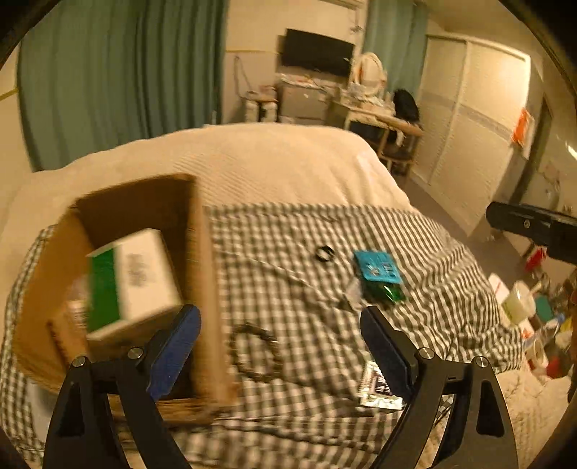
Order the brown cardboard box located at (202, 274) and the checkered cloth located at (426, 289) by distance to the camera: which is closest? the brown cardboard box
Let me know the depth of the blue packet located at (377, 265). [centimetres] approximately 33.8 cm
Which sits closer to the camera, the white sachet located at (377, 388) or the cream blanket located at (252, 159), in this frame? the white sachet
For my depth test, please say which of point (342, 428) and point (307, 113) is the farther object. point (307, 113)
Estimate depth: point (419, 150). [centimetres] approximately 211.8 cm
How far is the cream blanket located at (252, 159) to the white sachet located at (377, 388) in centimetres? approximately 49.4 cm
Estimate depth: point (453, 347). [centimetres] approximately 25.2 cm
